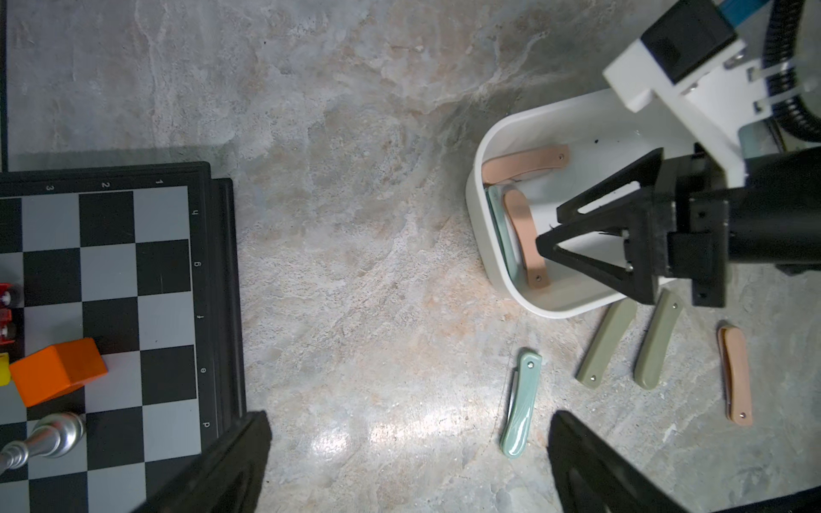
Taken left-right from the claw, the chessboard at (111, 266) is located 22.9 cm left.
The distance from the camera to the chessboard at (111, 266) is 22.3 cm.
